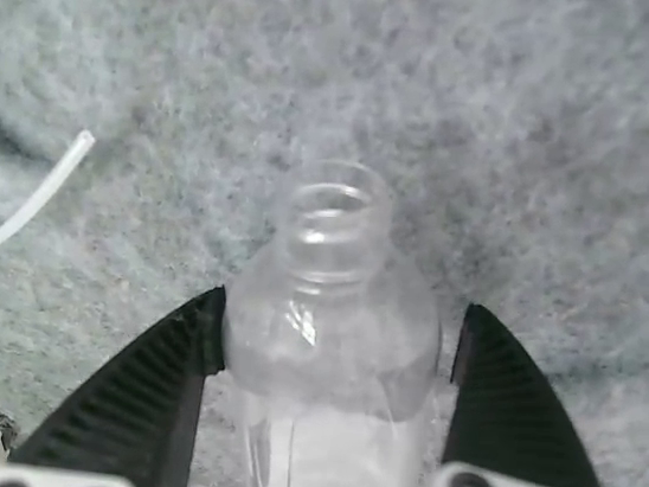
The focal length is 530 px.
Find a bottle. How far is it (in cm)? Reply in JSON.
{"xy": [332, 332], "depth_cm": 11.4}
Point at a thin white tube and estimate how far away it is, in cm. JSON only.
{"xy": [76, 152], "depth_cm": 11.0}
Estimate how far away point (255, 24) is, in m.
0.091
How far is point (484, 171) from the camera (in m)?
0.099
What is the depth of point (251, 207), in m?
0.114
